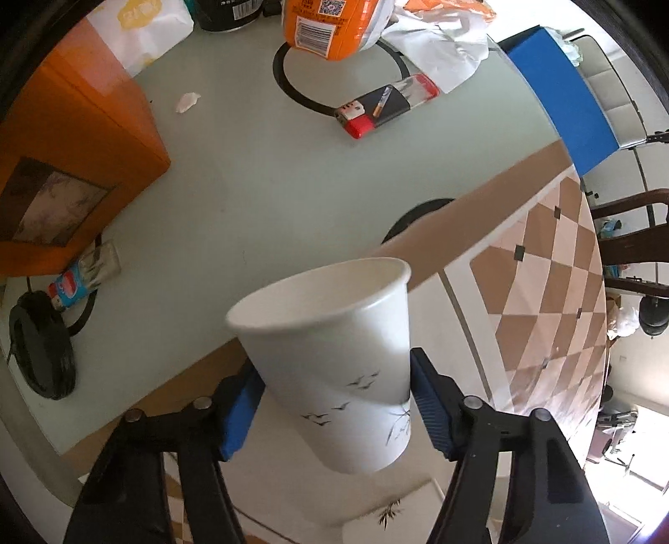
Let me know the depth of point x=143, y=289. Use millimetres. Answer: 138
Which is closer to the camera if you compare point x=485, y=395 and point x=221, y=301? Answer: point x=221, y=301
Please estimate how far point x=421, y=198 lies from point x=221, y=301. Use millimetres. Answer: 151
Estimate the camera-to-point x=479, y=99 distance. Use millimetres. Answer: 174
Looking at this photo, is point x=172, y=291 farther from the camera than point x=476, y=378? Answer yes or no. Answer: no
